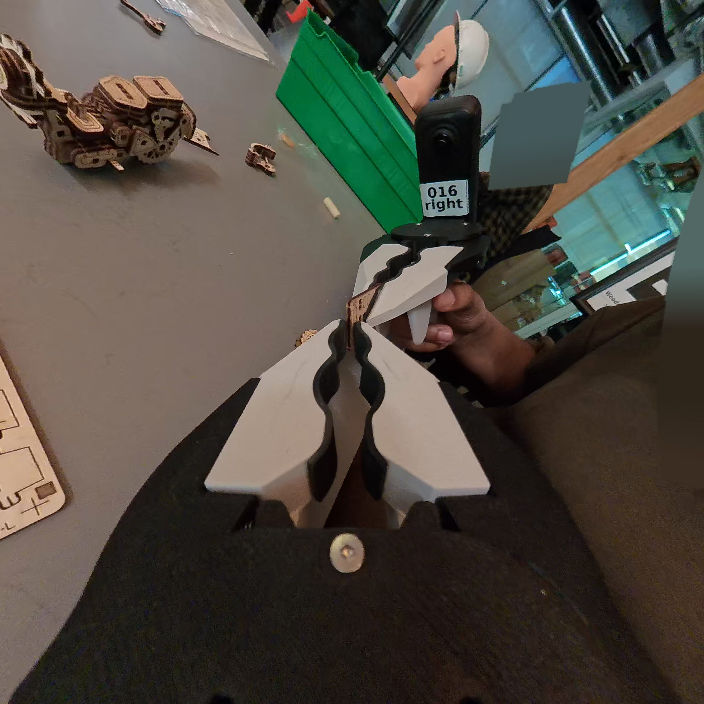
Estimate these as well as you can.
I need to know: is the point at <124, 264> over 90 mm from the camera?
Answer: yes
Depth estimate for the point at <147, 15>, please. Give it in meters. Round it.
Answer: Roughly 0.28 m from the viewpoint.
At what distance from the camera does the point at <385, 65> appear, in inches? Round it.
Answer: Maybe 41 in.
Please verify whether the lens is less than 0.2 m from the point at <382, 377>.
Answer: yes
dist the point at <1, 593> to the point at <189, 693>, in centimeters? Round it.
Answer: About 10 cm, straight-line.
